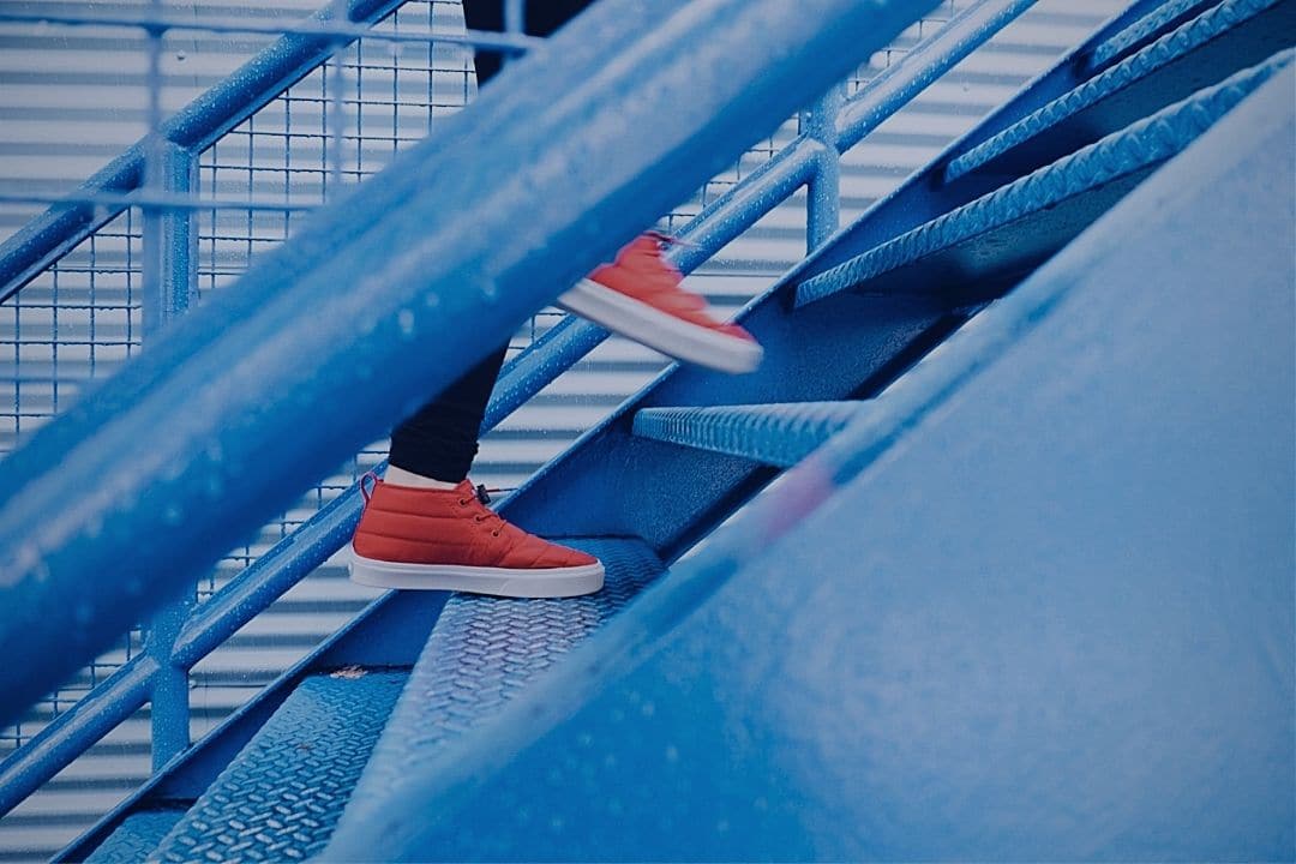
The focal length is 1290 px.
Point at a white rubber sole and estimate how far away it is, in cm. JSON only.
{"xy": [479, 577], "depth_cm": 138.5}
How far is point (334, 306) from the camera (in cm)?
76.3
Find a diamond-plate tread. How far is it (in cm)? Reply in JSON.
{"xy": [490, 666], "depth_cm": 112.3}
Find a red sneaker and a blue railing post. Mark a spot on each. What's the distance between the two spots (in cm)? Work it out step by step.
Red sneaker: pixel (460, 549), depth ≈ 137.5 cm
Blue railing post: pixel (171, 238), depth ≈ 175.6 cm
Offset across the image ≈ 59.5 cm
Depth offset = 175.6 - 137.5 = 38.1 cm
Total distance = √(offset across the image² + depth offset²) = √(59.5² + 38.1²) = 70.7 cm
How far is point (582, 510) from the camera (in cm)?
178.9
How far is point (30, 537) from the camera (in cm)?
74.0
